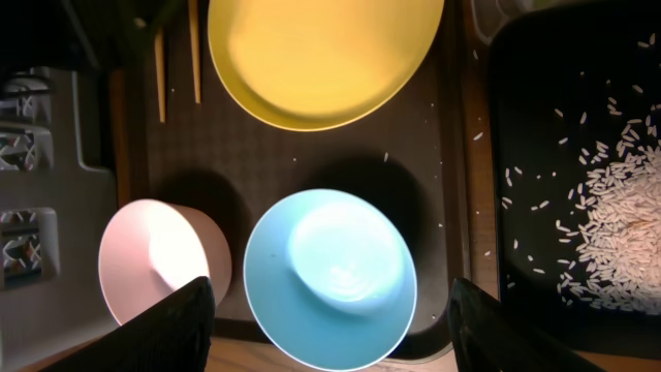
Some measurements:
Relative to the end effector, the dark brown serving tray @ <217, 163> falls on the left.
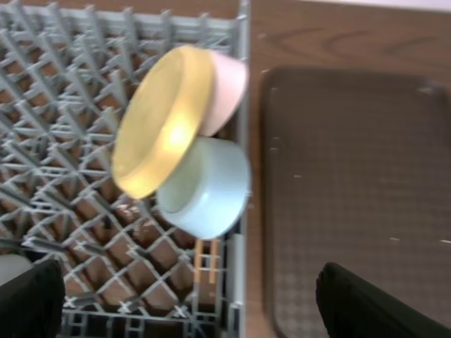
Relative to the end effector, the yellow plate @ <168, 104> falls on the left.
